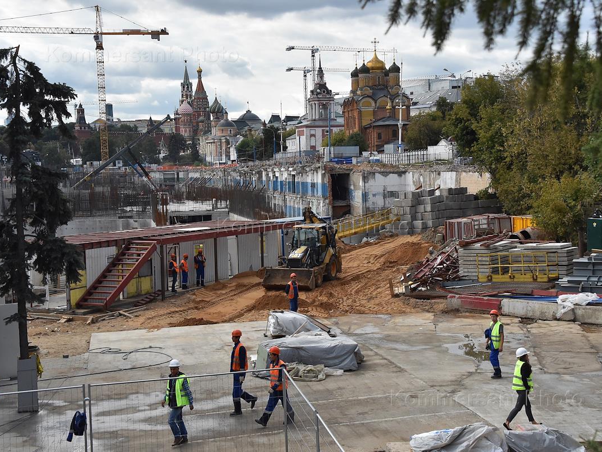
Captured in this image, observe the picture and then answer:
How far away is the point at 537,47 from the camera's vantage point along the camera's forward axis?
5.08m

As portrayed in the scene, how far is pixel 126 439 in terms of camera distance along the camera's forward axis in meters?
11.2

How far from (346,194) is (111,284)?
38.9 meters

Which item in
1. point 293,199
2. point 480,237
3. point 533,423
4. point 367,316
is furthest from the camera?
point 293,199

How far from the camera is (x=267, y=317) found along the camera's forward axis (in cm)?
2191

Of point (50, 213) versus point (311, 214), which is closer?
point (50, 213)

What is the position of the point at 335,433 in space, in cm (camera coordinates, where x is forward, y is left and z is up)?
(1169, -58, -341)

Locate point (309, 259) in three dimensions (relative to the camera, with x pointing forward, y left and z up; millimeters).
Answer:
(27030, -323, -1255)

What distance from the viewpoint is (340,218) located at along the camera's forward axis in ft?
165

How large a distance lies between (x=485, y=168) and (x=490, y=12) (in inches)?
1418

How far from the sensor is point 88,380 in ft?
50.8

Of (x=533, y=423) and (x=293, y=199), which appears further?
(x=293, y=199)

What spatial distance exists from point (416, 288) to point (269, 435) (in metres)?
13.9

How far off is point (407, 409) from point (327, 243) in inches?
602

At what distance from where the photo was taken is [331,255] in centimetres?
2790

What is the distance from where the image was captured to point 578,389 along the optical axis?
1380 cm

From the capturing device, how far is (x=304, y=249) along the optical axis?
26.8 metres

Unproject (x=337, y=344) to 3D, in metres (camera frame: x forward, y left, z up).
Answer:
(15.67, -0.81, -2.61)

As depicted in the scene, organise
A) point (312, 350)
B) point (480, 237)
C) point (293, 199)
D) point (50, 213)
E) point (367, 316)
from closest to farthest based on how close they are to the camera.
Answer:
point (50, 213) < point (312, 350) < point (367, 316) < point (480, 237) < point (293, 199)

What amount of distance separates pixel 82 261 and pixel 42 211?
1.20 meters

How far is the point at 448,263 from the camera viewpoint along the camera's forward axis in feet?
84.4

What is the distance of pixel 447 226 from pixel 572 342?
52.3 ft

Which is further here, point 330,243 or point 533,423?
point 330,243
